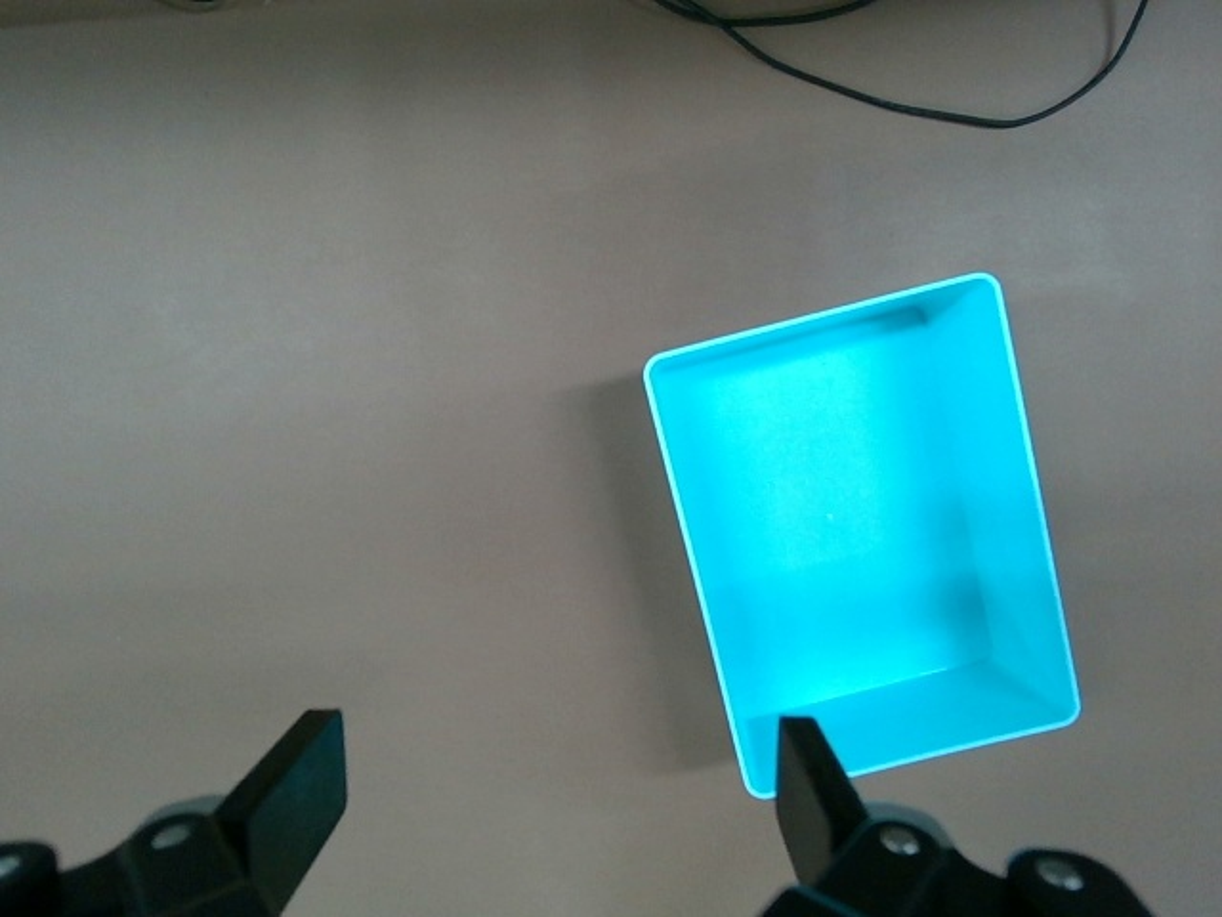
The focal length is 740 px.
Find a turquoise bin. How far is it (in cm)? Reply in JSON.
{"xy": [846, 447], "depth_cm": 58.8}
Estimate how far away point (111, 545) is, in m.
0.598
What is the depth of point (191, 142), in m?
0.565
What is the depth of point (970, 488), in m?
0.577
